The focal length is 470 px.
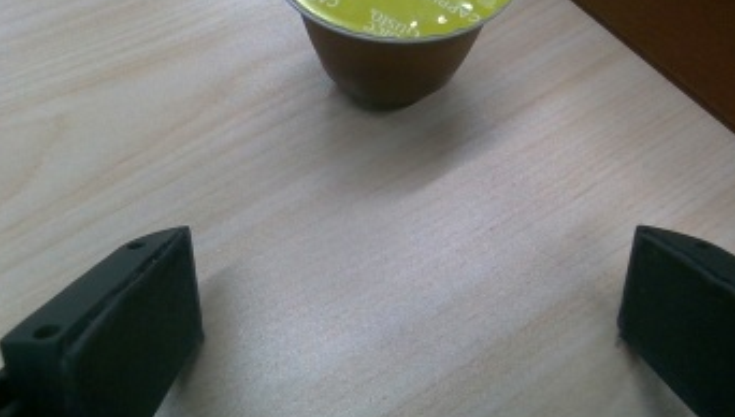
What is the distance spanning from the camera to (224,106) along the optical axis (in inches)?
5.23

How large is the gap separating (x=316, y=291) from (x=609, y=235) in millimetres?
73

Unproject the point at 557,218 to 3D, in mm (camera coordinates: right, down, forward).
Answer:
(48, 2, 118)

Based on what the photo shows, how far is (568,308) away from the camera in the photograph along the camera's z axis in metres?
0.107

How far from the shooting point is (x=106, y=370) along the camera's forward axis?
0.060m

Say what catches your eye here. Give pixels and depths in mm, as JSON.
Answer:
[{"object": "brown coffee capsule", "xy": [396, 24], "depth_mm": 99}]

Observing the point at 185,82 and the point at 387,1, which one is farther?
the point at 185,82

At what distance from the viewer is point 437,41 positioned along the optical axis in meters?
0.099

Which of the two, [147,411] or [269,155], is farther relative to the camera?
[269,155]

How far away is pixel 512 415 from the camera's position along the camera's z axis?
9.6cm

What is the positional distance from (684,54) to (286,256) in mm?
121

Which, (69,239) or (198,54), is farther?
(198,54)

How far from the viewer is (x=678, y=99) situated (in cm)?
13.5

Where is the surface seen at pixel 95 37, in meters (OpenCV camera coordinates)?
(-0.084, -0.053, 0.144)

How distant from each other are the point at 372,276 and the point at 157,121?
0.245ft

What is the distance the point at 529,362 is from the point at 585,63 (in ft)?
0.306

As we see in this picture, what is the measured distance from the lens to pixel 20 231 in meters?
0.113

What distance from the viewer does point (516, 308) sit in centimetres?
10.7
